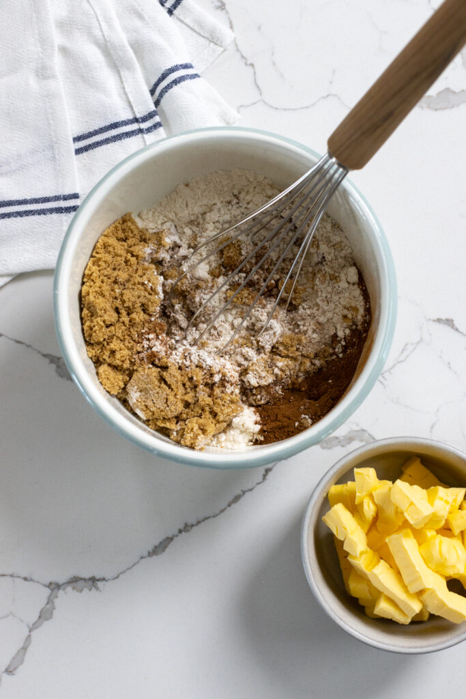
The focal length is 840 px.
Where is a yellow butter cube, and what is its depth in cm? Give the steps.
Location: (386, 581)
Opposite edges: (349, 555), (419, 611)
Apparent size = √((419 − 349)² + (611 − 555)²) = 90 px
Physical size ≈ 5.7 cm
Distance from the camera = focal length × physical size ÷ apparent size = 840 × 5.7 ÷ 90 = 53.2 cm
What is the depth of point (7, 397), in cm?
61.8
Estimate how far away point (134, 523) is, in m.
0.609
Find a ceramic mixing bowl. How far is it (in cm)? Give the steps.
Location: (163, 181)
Opposite edges: (76, 211), (389, 343)
Apparent size = √((389 − 76)² + (343 − 211)²) = 340 px
Physical size ≈ 21.6 cm
Distance from the camera = focal length × physical size ÷ apparent size = 840 × 21.6 ÷ 340 = 53.4 cm
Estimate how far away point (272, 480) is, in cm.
60.6
